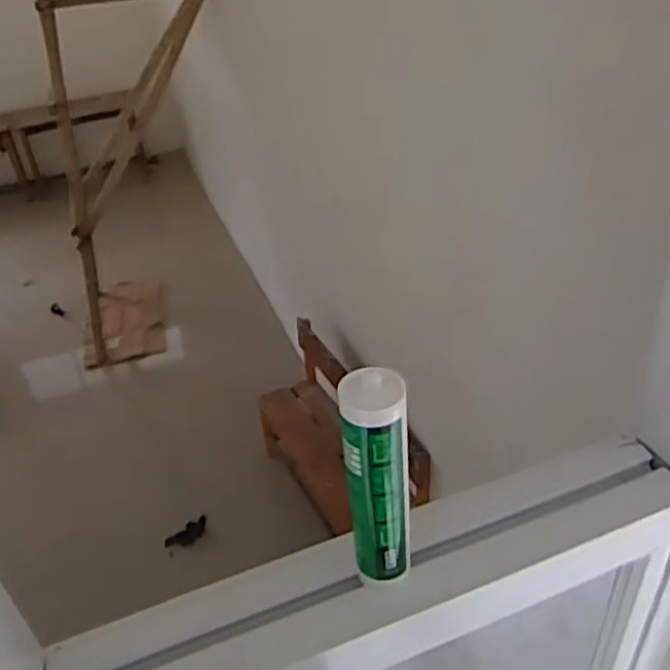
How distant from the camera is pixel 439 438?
7.542 feet

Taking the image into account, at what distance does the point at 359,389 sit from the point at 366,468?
6.5cm

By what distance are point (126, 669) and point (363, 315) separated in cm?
238.9

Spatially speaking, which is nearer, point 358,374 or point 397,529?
point 358,374

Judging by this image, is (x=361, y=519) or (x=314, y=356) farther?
(x=314, y=356)

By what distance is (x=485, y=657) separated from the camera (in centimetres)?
226.9

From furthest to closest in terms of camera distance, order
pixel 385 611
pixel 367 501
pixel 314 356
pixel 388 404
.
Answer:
pixel 314 356, pixel 385 611, pixel 367 501, pixel 388 404

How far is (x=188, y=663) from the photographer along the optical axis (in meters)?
0.552

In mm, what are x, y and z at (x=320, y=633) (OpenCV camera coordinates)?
(-13, 256, 586)

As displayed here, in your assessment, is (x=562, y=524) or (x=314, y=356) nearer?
(x=562, y=524)

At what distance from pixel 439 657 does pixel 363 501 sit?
6.702ft

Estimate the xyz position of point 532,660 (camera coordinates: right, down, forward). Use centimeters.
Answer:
(62.5, 102.7, 215.8)

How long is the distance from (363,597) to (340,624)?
0.097 ft

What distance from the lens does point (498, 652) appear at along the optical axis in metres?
2.238

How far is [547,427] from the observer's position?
171.7 cm

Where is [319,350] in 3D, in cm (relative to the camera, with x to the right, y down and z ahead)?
(-6.5, 6.5, 283.5)

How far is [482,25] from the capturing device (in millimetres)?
2267

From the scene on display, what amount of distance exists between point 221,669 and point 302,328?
2.415m

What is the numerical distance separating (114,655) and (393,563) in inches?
9.70

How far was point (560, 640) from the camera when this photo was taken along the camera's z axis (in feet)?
6.940

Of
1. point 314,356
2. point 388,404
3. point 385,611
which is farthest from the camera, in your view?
point 314,356

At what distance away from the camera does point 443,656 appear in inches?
90.88

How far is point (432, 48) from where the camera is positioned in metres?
2.605
